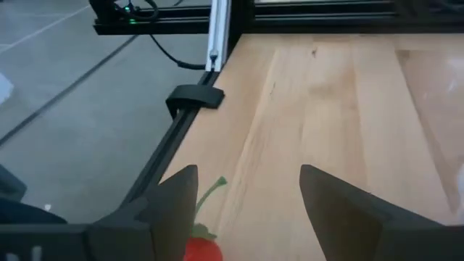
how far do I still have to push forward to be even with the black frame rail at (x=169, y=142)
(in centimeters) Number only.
10.6
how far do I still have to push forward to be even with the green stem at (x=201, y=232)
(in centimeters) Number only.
2.6
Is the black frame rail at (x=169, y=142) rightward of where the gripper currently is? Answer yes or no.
No.
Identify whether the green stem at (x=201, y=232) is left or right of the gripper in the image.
left
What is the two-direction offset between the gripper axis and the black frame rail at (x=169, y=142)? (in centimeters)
left: 6.7, down: 3.0
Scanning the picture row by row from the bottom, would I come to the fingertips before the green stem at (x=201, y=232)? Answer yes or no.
No.
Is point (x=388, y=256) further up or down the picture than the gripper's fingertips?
Down.
